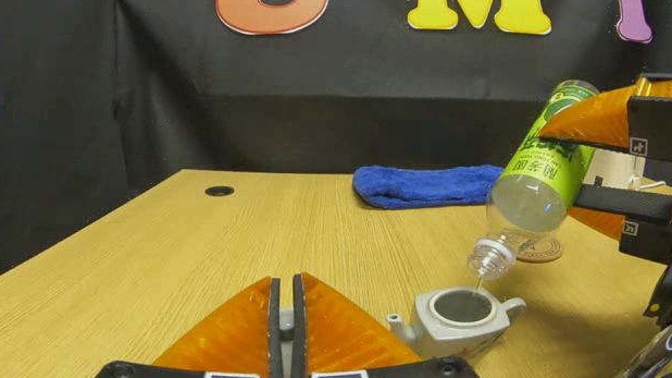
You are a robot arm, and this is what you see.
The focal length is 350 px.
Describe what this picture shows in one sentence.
A robot gripper on the right tips a clear plastic bottle with a green label over a small pale teapot on a wooden table, with another orange gripper in the foreground and a folded towel near a black backdrop.
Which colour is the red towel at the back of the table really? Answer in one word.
Blue
What depth would a depth sensor at the camera report for the wooden table at column 152, row 270?
About 31.4 cm.
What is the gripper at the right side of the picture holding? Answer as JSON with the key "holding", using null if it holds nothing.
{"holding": "plastic bottle"}
